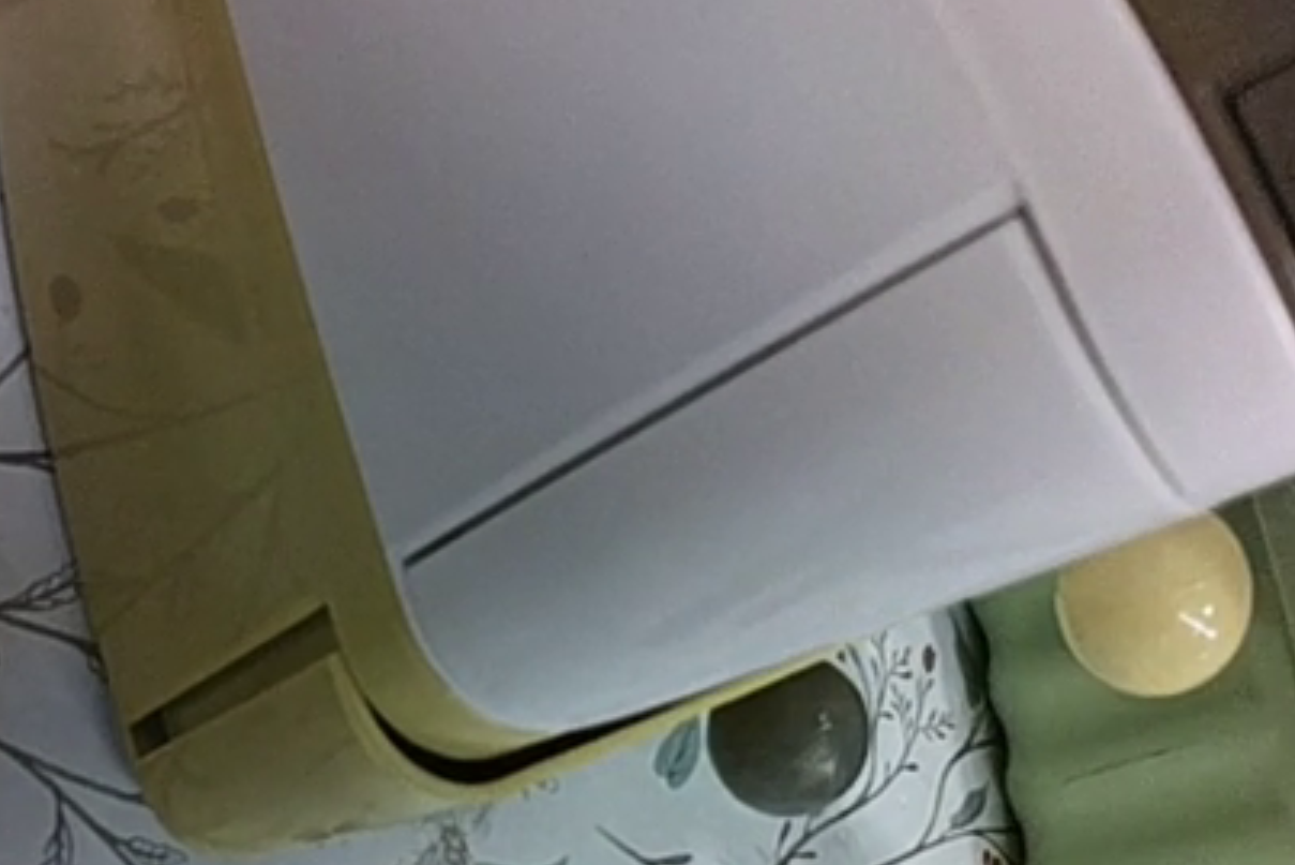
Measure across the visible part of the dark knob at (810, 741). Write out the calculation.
True size ≈ 2.7 cm
Edges: (722, 780), (866, 717)
Size in the image = √((866 - 722)² + (780 - 717)²) = 157 px
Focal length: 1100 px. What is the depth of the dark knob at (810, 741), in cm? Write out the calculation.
Depth = focal length · true size / size in the image = 1100 · 2.7 / 157 = 18.9 cm
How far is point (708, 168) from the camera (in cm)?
6.5
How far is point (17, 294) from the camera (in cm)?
15.4
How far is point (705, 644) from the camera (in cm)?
8.0
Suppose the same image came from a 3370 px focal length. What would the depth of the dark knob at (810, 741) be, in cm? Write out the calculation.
Depth = focal length · true size / size in the image = 3370 · 2.7 / 157 = 58.0 cm
